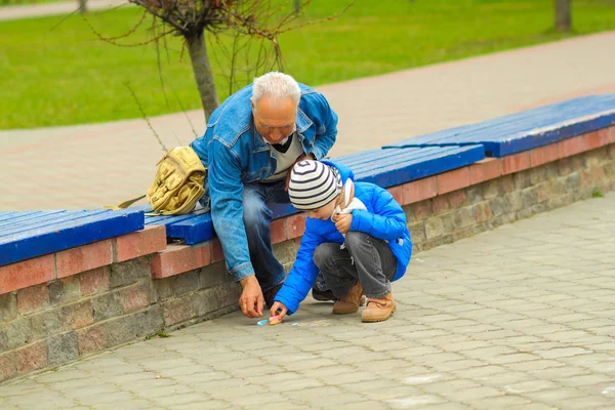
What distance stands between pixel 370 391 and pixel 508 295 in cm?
291

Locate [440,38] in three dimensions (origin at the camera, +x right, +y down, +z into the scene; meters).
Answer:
(2.69, -3.38, 45.37)

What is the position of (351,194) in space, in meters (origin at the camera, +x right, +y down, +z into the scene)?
(0.20, -0.05, 10.07)

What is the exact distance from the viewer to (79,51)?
4872 cm

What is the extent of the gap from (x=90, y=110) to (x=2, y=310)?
2146 cm

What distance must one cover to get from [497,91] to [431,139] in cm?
1281

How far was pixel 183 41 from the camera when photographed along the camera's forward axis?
49.9 ft

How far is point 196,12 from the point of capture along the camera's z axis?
14562 millimetres

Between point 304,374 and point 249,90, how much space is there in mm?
2233

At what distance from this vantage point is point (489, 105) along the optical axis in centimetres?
2533

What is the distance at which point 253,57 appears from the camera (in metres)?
34.8

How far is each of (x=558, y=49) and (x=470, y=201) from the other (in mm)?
23981

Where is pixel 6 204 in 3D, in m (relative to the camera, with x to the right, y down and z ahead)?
(-2.36, 0.00, 17.58)

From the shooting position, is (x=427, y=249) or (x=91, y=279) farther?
(x=427, y=249)

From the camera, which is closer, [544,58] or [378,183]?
[378,183]

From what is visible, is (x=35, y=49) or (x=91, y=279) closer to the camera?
(x=91, y=279)

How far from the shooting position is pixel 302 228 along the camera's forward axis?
38.5 feet

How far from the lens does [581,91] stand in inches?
1033

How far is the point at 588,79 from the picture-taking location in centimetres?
2878

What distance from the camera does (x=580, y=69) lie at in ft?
103

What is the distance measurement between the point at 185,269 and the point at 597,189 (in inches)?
250

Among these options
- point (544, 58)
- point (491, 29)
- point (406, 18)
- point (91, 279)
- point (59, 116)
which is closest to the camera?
point (91, 279)

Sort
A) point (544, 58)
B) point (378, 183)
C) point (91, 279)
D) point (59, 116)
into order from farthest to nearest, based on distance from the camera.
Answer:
1. point (544, 58)
2. point (59, 116)
3. point (378, 183)
4. point (91, 279)
